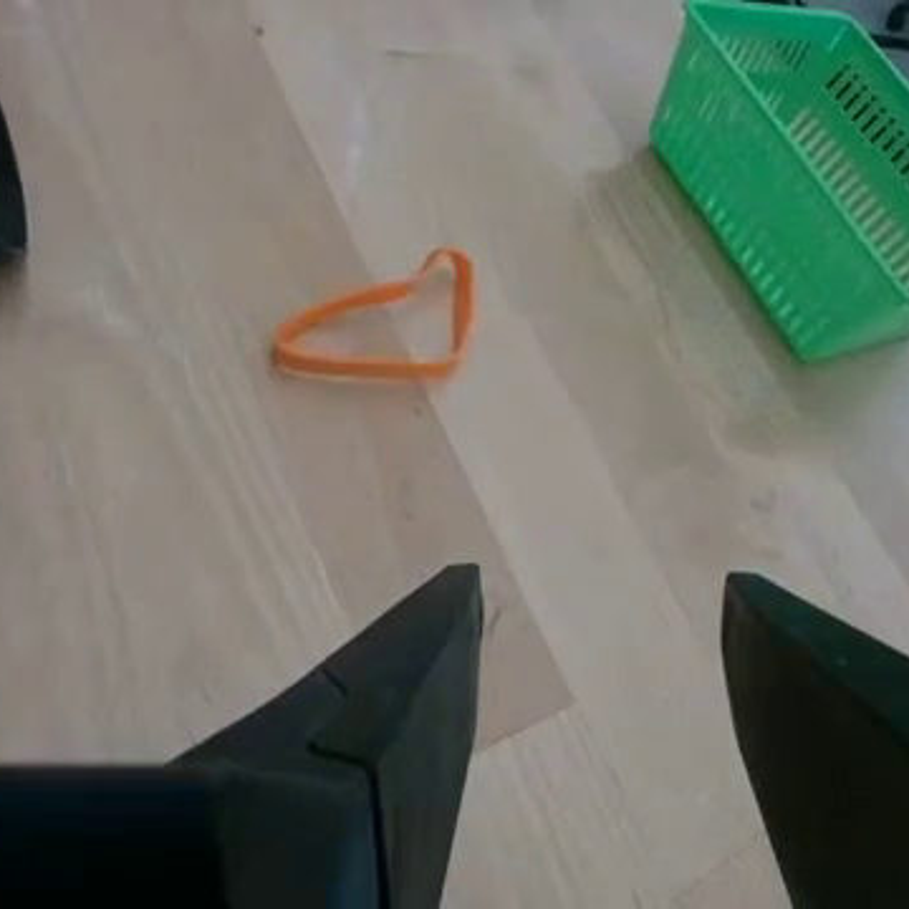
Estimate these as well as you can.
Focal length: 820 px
<question>Turning the picture 90 degrees clockwise into portrait, which half would hold the green basket at (877, 172), the top or bottom?</question>
<answer>bottom</answer>
<question>If you had to nudge the orange strip at (316, 364) out of the gripper's reach, which direction, right or left, in the camera frame would you nudge it?</question>
<answer>left</answer>
